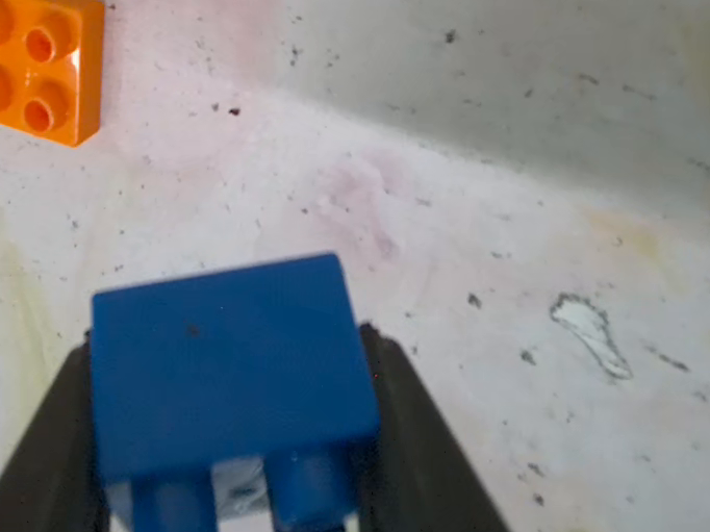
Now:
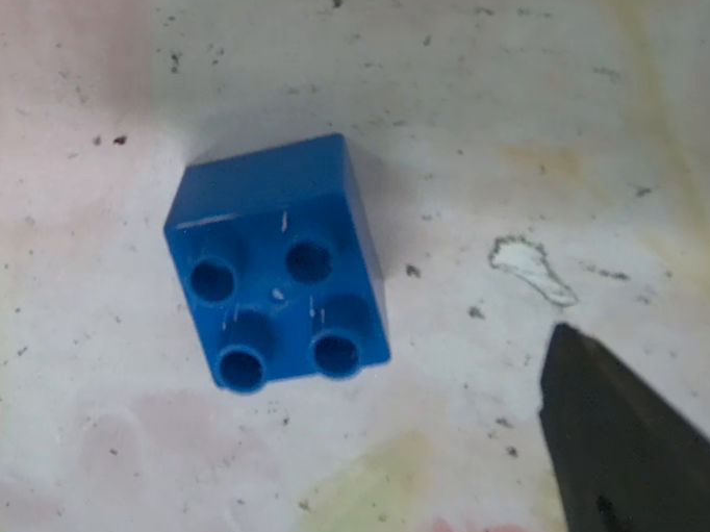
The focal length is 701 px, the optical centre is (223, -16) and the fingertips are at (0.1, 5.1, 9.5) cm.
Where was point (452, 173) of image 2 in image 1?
[528, 220]
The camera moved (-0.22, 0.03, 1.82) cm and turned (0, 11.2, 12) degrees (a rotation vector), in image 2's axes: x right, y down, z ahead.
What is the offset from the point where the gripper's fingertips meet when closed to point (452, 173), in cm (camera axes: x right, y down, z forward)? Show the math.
In image 1: (528, 220)
Lens distortion: small, but non-square pixels can throw off triangulation
Estimated depth ≈ 12.9 cm
Right of the camera ≈ 4.2 cm
Down from the camera ≈ 3.2 cm
From the fingertips = (right, down, depth) − fingertips = (4.2, 3.2, 12.9) − (0.1, 5.1, 9.5) = (4.1, -1.9, 3.4) cm
If I closed now, would that point be between the fingertips? no
